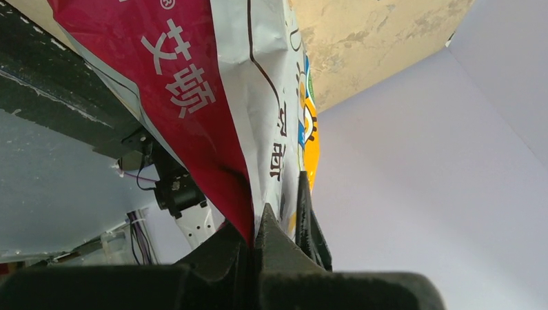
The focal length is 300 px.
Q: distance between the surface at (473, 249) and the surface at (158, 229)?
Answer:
Around 83.7 centimeters.
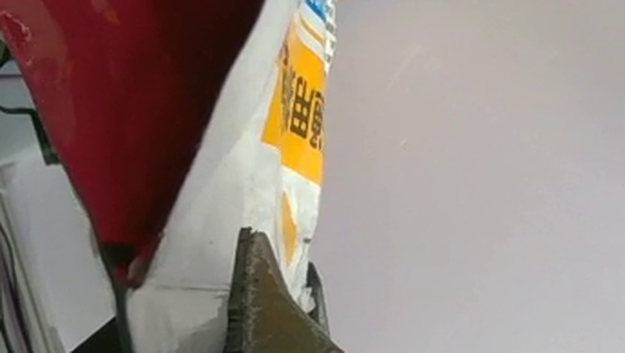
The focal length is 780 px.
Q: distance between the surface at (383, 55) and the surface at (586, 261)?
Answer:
Around 29.6 centimeters.
